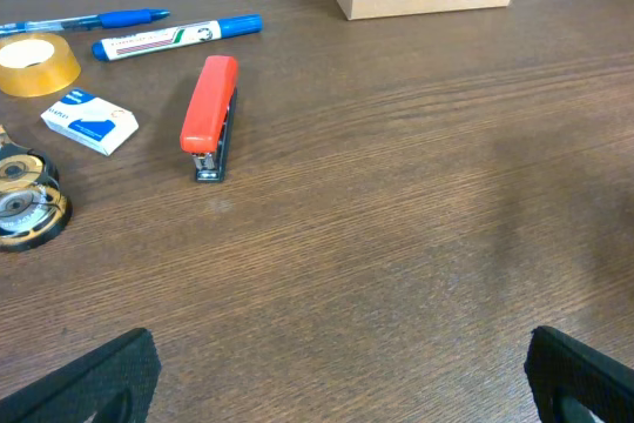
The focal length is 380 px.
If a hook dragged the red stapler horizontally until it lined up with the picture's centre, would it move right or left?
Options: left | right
right
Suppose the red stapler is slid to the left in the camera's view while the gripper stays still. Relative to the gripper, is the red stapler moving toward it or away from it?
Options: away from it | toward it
away from it
